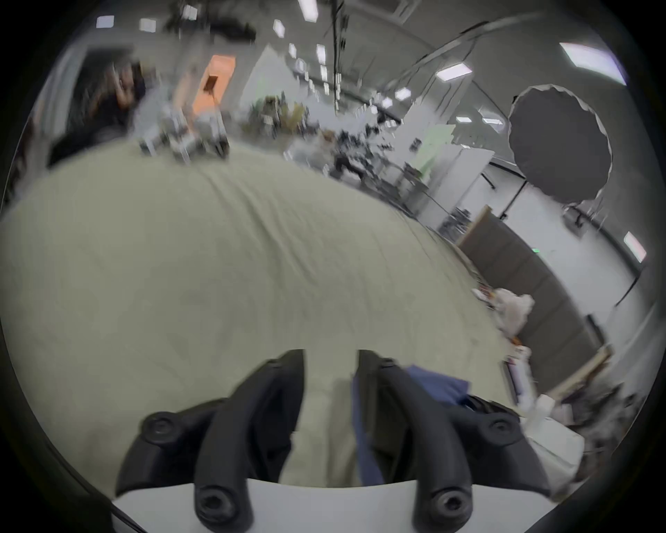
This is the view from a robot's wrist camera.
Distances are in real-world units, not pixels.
distance between the spot at pixel (402, 216) and the spot at pixel (450, 133) ... 339 cm
the spot at pixel (450, 133) range from camera ... 274 cm
the spot at pixel (342, 106) minus the spot at pixel (328, 435) depth ... 495 cm
the spot at pixel (262, 126) range from camera ... 413 cm
sensor-to-spot at pixel (352, 436) distance ... 16 cm
farther target (the spot at pixel (404, 156), the spot at pixel (402, 216)) ... The spot at pixel (404, 156)
